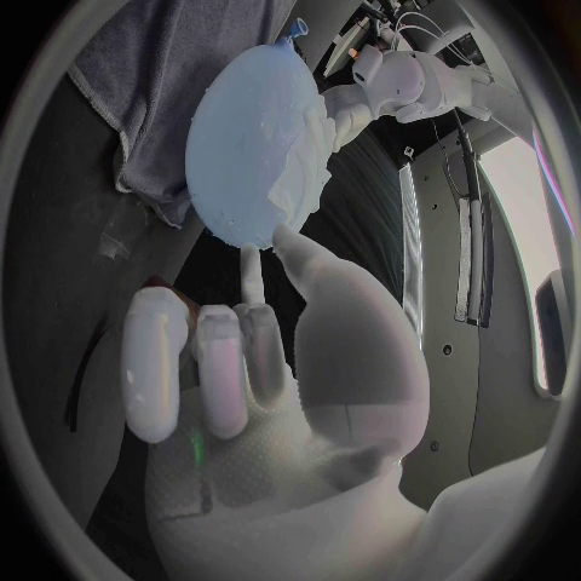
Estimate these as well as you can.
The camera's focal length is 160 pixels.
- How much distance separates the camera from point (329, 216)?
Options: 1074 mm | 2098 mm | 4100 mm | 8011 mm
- 1074 mm
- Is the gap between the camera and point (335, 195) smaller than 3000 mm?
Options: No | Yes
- Yes
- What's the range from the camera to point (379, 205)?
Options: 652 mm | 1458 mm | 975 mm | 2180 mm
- 1458 mm
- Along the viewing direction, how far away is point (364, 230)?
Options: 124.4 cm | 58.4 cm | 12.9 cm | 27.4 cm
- 124.4 cm
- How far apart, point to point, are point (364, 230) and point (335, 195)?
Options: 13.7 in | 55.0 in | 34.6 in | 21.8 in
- 13.7 in
